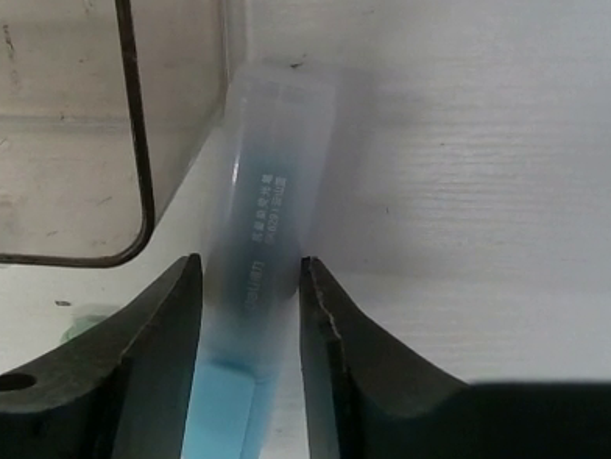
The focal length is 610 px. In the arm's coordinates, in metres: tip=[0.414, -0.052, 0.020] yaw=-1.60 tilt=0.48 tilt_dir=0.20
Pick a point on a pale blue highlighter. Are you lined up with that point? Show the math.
Pale blue highlighter: at (273, 177)
Going straight down, the gripper lands at: (250, 270)
Error right in the image ≈ 0.005 m
Error up in the image ≈ 0.024 m
Image right, in the arm's axes = (cos(yaw), sin(yaw)) = (cos(-1.60), sin(-1.60)) = (-0.029, -1.000)
Image up, in the arm's axes = (-sin(yaw), cos(yaw)) = (1.000, -0.029)
Move = error right · image right + error up · image up = 0.005 · (-0.029, -1.000) + 0.024 · (1.000, -0.029) = (0.024, -0.006) m
New position = tip + move = (0.414, -0.052) + (0.024, -0.006) = (0.438, -0.058) m
Length of the move = √(0.024² + (-0.006)²) = 0.025 m
Lined up (within 0.02 m)? 0.025 ≥ 0.02, so no
